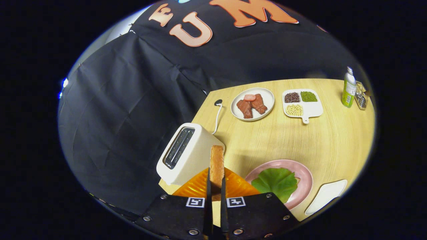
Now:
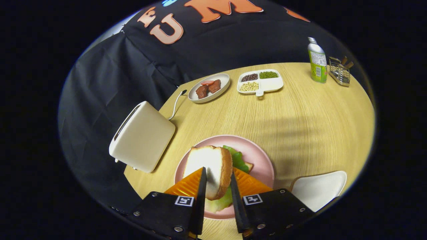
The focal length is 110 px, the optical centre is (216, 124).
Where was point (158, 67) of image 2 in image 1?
[183, 71]
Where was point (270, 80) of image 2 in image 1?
[311, 104]
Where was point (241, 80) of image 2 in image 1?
[285, 99]
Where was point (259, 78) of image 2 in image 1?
[301, 100]
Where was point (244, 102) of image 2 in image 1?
[291, 126]
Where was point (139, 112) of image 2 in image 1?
[198, 139]
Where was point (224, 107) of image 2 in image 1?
[273, 129]
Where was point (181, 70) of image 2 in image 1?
[207, 74]
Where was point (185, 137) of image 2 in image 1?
[238, 157]
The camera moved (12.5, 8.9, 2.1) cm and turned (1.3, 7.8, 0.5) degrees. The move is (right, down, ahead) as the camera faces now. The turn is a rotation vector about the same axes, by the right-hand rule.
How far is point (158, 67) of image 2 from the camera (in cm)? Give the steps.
Same point in image 1: (183, 71)
Lens distortion: too large to triangulate
Depth by eye ≈ 81.5 cm
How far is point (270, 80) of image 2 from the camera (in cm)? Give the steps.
Same point in image 1: (311, 104)
Lens distortion: too large to triangulate
Depth by eye ≈ 30.6 cm
